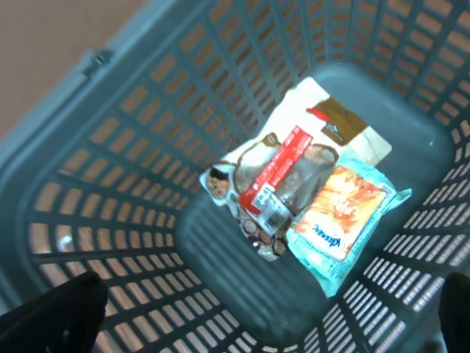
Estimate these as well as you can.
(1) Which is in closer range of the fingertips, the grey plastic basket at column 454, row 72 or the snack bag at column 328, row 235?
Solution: the snack bag
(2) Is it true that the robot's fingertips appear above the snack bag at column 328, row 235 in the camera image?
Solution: no
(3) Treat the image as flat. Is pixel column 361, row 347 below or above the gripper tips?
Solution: below
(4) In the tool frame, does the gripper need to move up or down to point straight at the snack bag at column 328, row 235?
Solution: down
